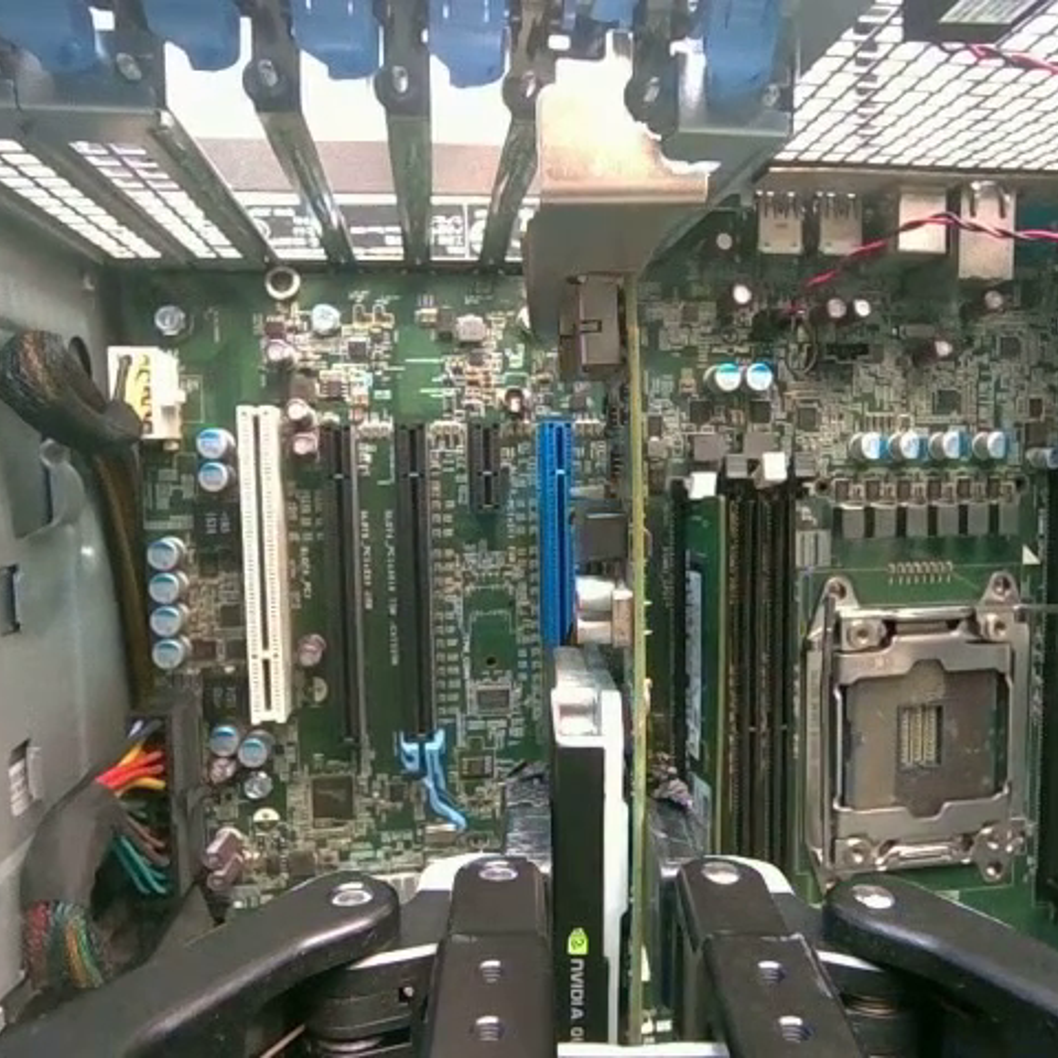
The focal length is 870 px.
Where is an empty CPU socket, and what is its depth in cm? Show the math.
Location: (915, 728)
Endpoints: (916, 607), (916, 867)
Size in pixels = 867 − 607 = 260 px
Physical size ≈ 8.4 cm
Depth = focal length × physical size ÷ size in pixels = 870 × 8.4 ÷ 260 = 28.1 cm
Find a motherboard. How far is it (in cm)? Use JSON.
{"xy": [477, 662], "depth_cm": 25.6}
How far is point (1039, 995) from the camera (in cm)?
7.8
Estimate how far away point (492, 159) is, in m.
0.16
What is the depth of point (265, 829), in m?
0.25
